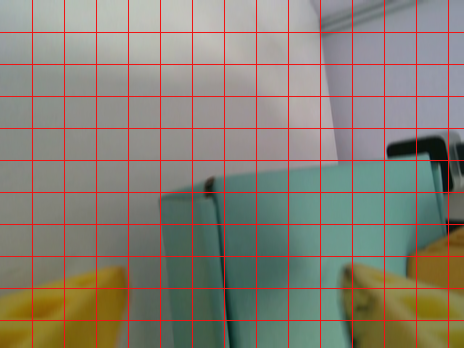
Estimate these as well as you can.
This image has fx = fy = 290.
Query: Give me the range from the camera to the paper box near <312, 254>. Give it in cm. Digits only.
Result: 9.9
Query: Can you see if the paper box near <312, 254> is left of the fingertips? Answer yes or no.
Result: No.
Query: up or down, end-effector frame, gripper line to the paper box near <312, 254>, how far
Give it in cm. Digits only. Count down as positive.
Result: -0.3
